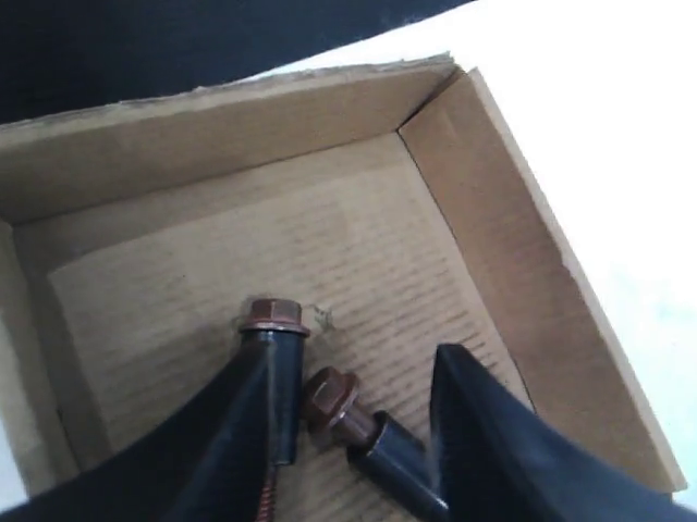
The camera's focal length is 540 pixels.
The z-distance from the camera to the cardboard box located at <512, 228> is 19 cm.
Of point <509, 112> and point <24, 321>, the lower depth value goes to point <24, 321>.
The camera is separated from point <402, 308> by 19 cm.
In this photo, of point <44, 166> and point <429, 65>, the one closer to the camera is point <44, 166>.
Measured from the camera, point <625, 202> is 26 cm away.
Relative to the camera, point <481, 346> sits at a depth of 20 cm.
